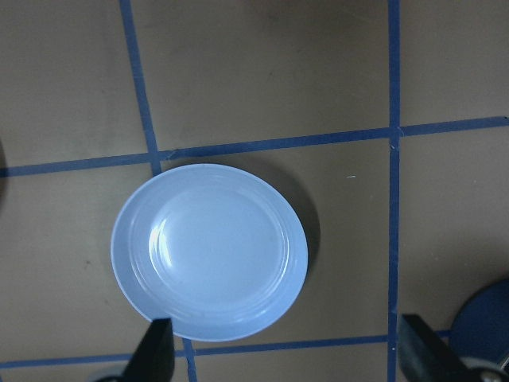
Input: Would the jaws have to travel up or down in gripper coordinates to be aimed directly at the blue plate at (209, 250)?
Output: down
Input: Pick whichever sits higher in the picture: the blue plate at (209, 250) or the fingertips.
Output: the blue plate at (209, 250)
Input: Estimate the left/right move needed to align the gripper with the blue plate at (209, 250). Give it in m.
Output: left: 0.063 metres
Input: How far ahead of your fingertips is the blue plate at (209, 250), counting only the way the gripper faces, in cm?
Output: 23.4 centimetres
